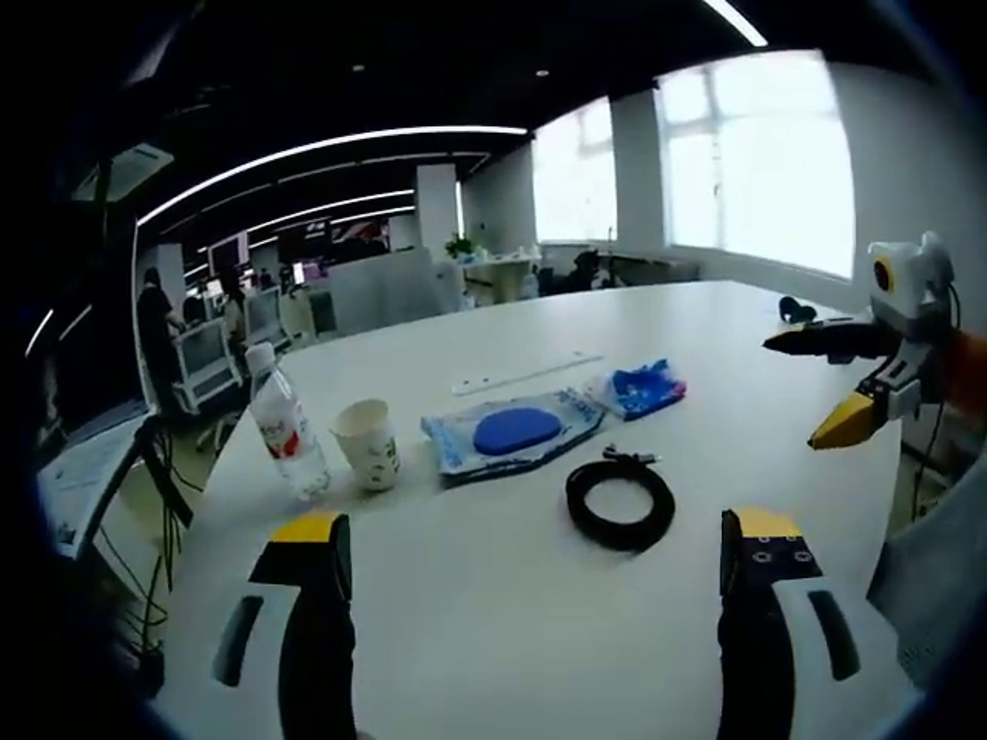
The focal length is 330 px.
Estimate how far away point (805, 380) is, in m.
0.470
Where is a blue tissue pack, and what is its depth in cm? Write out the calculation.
Pixel: (498, 438)
Opposite edges: (436, 450), (602, 419)
Apparent size = √((602 - 436)² + (450 - 419)²) = 169 px
Actual size ≈ 20.0 cm
Depth = focal length · actual size / apparent size = 330 · 20.0 / 169 = 39.1 cm
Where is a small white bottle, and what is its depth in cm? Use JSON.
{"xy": [275, 407], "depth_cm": 25.2}
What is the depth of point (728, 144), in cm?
168.8
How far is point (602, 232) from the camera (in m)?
3.322
